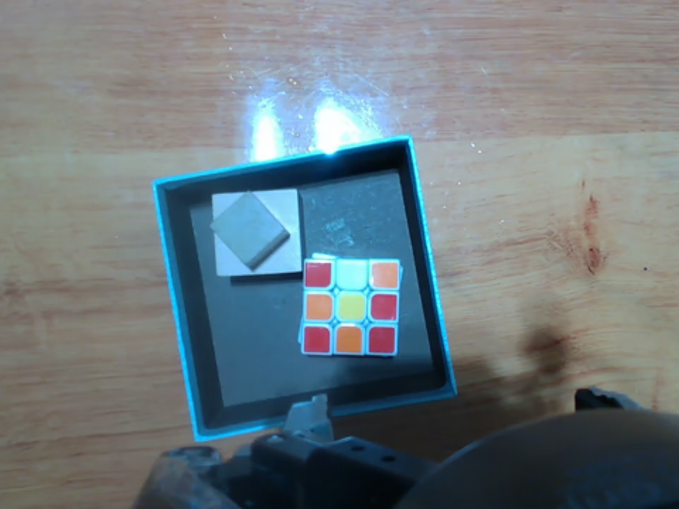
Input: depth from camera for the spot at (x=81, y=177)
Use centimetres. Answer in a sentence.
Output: The picture puts the spot at (x=81, y=177) at a depth of 42.5 centimeters.
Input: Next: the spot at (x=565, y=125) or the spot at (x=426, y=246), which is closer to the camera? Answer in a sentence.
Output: Comparing the spot at (x=565, y=125) with the spot at (x=426, y=246), the nearer to the camera is the spot at (x=426, y=246).
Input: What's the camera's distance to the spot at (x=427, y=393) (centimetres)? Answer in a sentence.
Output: The estimated depth of the spot at (x=427, y=393) from the camera is 34.9 centimeters.
